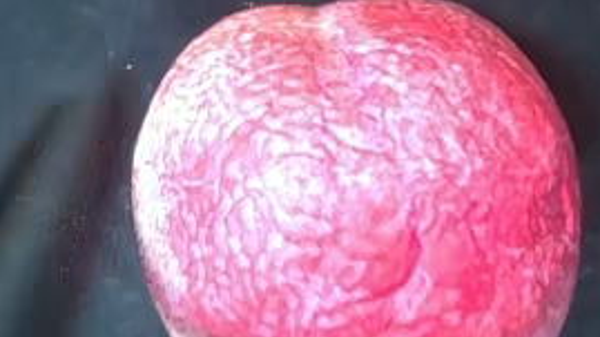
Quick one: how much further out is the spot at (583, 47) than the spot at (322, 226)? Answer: 0.05 metres
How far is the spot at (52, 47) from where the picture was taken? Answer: 0.14 metres
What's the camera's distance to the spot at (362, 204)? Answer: 0.08 metres
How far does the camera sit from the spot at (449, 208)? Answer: 0.08 metres
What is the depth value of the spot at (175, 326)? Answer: 0.10 metres
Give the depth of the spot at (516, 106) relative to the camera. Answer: 0.09 metres
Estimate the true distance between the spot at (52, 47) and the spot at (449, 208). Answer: 0.09 metres
